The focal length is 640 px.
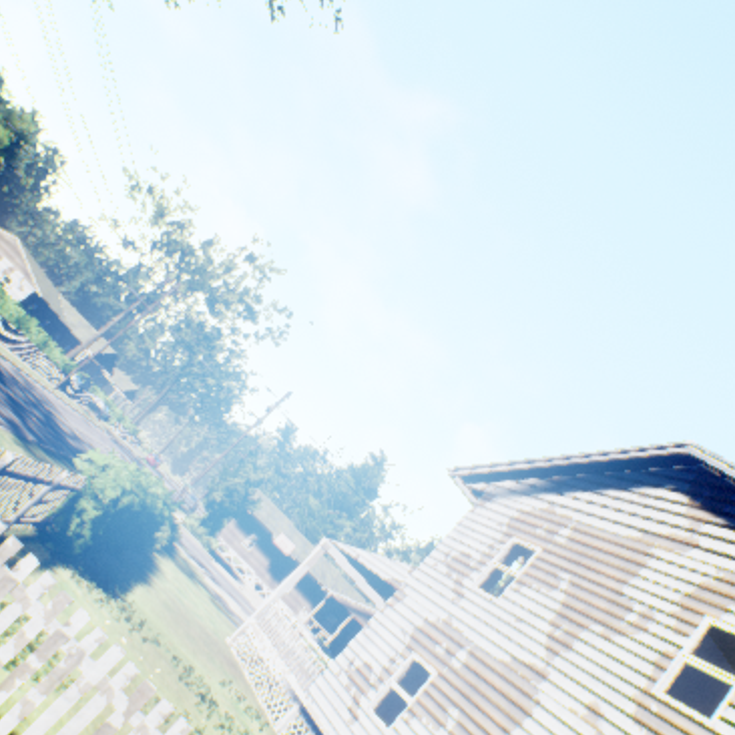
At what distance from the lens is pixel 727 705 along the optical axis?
31.0 feet

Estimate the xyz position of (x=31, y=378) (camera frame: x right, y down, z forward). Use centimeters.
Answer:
(-1998, 76, 3679)

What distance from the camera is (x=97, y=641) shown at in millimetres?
4789

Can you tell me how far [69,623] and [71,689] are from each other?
0.48 meters

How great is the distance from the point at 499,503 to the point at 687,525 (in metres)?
5.00

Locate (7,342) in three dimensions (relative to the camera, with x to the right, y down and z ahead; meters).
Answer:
(-22.77, -1.46, 39.13)

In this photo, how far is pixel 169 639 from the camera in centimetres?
1323

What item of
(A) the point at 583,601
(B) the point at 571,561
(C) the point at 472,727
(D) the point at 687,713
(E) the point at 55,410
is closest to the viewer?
(D) the point at 687,713

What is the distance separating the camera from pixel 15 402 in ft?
73.4

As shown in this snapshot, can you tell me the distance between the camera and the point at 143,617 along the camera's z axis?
12836 millimetres

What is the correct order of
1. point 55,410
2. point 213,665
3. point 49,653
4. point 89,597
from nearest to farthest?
point 49,653, point 89,597, point 213,665, point 55,410

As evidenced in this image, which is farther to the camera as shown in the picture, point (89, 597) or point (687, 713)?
point (89, 597)

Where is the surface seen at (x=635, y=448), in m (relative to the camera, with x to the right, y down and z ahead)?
(5.72, 1.81, 14.20)

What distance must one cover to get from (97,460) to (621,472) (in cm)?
1119

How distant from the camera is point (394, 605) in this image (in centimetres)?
1590

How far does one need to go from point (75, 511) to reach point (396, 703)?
9957 mm

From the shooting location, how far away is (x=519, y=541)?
49.3ft

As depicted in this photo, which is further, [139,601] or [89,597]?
[139,601]

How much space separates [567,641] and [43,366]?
4401cm

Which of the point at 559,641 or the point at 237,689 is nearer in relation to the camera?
the point at 559,641

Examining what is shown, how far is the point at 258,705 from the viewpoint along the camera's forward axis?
15.6 m

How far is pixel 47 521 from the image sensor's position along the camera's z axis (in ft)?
36.2

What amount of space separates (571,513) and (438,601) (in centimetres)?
367
